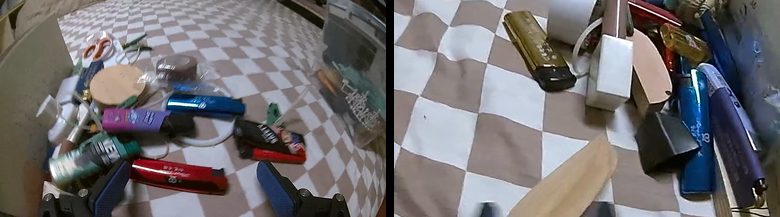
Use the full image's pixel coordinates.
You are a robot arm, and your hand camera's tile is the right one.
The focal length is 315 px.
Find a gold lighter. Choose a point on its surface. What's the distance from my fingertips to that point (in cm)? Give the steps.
Where the fingertips would meet: pixel (542, 214), depth ≈ 13.1 cm
Gold lighter: pixel (542, 50), depth ≈ 21.1 cm
Ahead = object depth − fingertip depth = 21.1 − 13.1 = 8.0 cm
Right of the fingertips ≈ 0.0 cm
Down from the fingertips ≈ -9.1 cm
Total distance = √(ahead² + right² + down²) = √(8.0² + 0.0² + (-9.1)²) = 12.1 cm
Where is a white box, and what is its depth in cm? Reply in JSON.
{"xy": [609, 73], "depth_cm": 17.9}
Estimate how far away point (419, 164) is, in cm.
15.9
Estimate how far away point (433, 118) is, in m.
0.18
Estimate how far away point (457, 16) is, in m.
0.23
